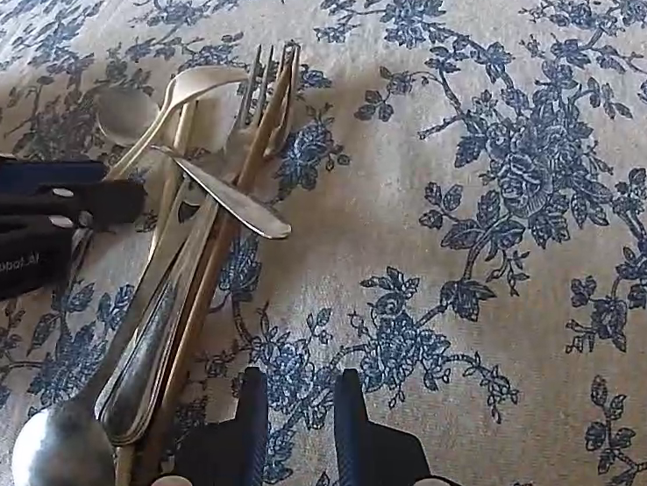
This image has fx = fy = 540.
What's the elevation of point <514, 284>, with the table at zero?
0.0 centimetres
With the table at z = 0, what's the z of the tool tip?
3.8 centimetres
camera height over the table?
16.5 centimetres
